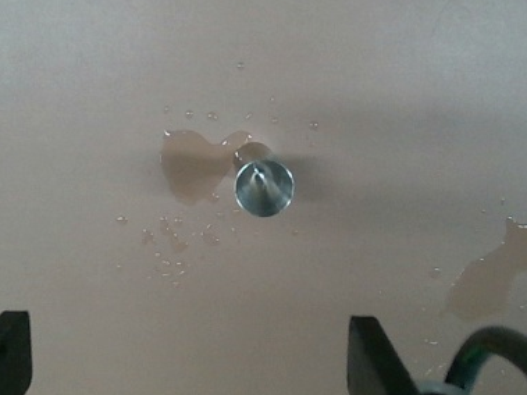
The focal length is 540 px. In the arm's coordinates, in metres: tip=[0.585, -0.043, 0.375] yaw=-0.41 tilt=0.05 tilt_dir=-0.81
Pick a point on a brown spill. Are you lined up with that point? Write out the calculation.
Brown spill: pixel (196, 164)
Where the gripper would land: (196, 160)
Offset right in the image: about 0.000 m
Offset up in the image: about -0.003 m
Image right, in the arm's axes = (cos(yaw), sin(yaw)) = (cos(-0.41), sin(-0.41)) = (0.917, -0.399)
Image up, in the arm's axes = (-sin(yaw), cos(yaw)) = (0.399, 0.917)
Move = offset right * image right + offset up * image up = 0.000 * (0.917, -0.399) + (-0.003) * (0.399, 0.917) = (-0.001, -0.003) m
New position = tip + move = (0.585, -0.043) + (-0.001, -0.003) = (0.584, -0.046) m
Length of the move = sqrt((-0.001)^2 + (-0.003)^2) = 0.003 m
Lined up (within 0.02 m)? 0.003 < 0.02, so yes
